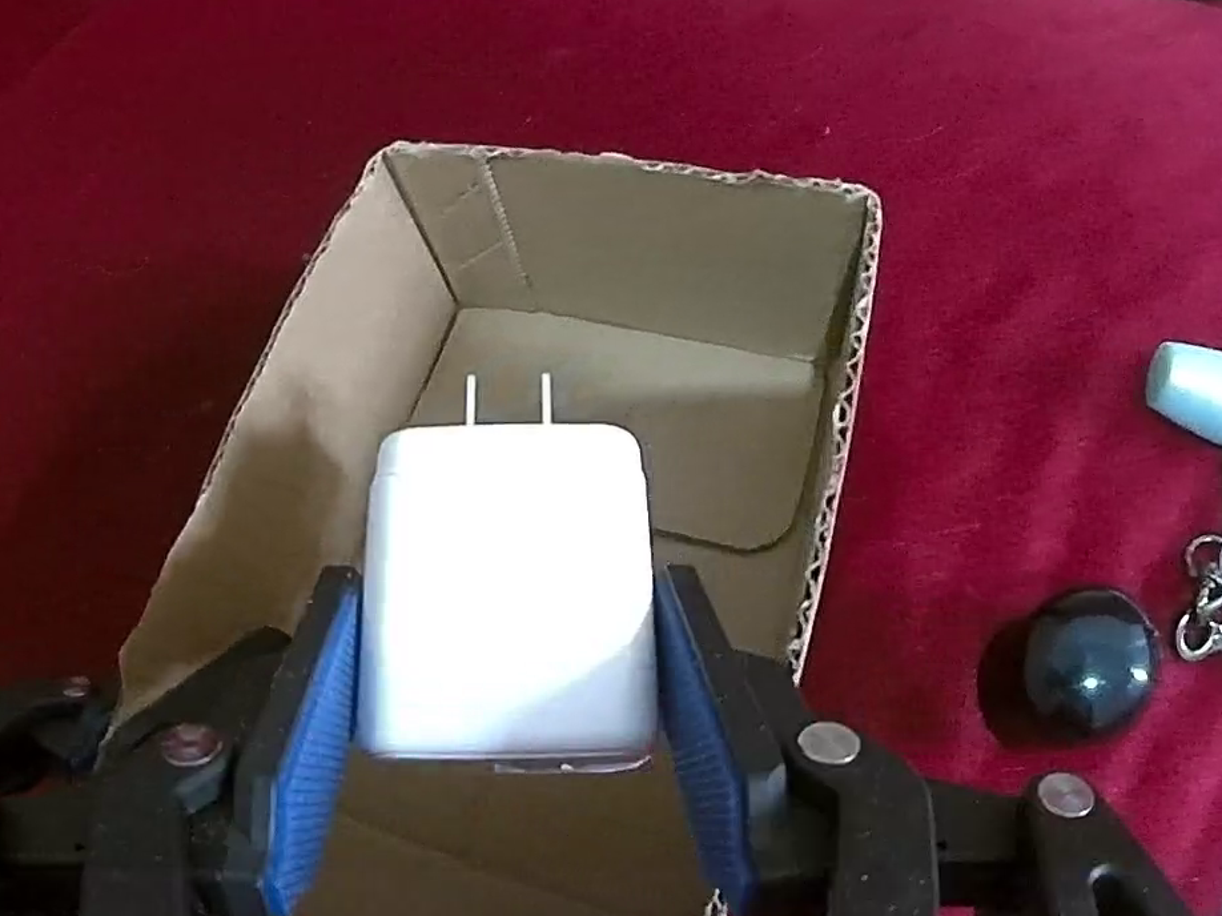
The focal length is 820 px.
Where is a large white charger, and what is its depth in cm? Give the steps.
Pixel: (507, 543)
Endpoints: (363, 563), (652, 576)
Size in pixels = sqrt((652 - 363)**2 + (576 - 563)**2) = 289 px
Actual size ~ 4.0 cm
Depth = focal length * actual size / size in pixels = 820 * 4.0 / 289 = 11.3 cm
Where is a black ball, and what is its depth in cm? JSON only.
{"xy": [1092, 658], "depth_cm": 13.2}
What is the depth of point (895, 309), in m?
0.220
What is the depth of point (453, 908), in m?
0.165
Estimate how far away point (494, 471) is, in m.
0.117
